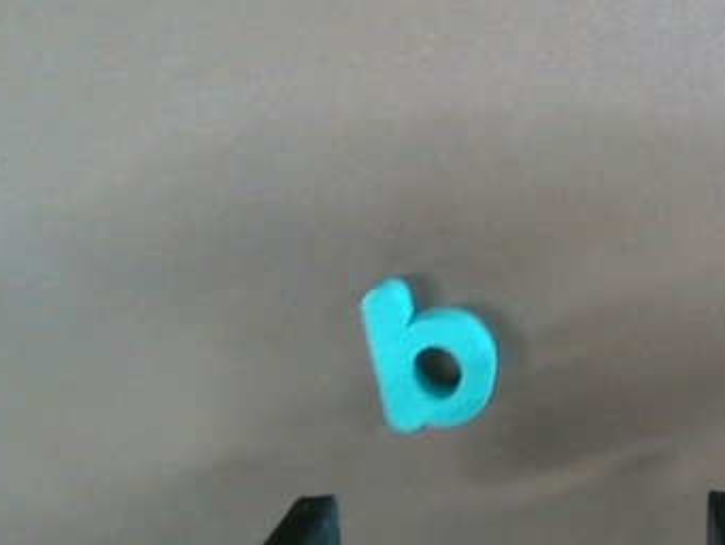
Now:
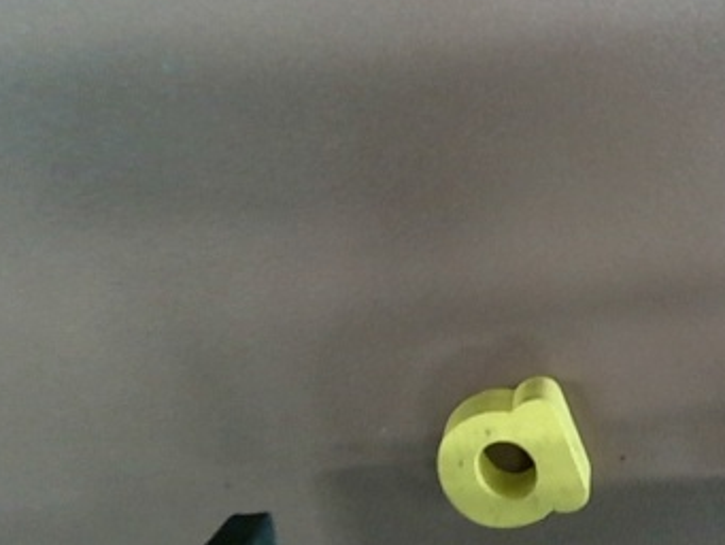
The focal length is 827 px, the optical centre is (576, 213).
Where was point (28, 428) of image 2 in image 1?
out of view
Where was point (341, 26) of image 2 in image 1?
out of view
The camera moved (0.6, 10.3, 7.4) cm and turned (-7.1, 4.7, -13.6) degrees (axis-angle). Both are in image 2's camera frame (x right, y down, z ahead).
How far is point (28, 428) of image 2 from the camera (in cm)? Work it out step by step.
In image 1: out of view, so can't triangulate
Estimated depth: about 15.1 cm
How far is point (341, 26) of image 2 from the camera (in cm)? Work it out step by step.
In image 1: out of view, so can't triangulate
Estimated depth: about 12.9 cm
